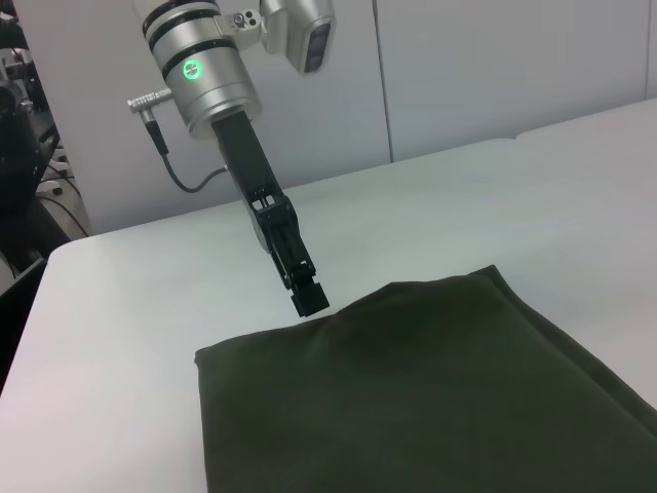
- Along the viewing direction, how far away is the shirt seen at (x=431, y=390)?
Options: 781 mm | 3349 mm | 1618 mm | 377 mm
- 377 mm
- Along the viewing direction, how far away is the surface at (x=306, y=169)?
Options: 241 mm | 130 mm | 447 mm | 826 mm
- 826 mm
- Along the viewing direction, how far away is the surface at (x=497, y=127)?
Options: 423 mm | 870 mm
- 870 mm
- Along the viewing direction, how far away is the surface at (x=267, y=325)?
Options: 318 mm | 751 mm | 489 mm | 207 mm
- 489 mm
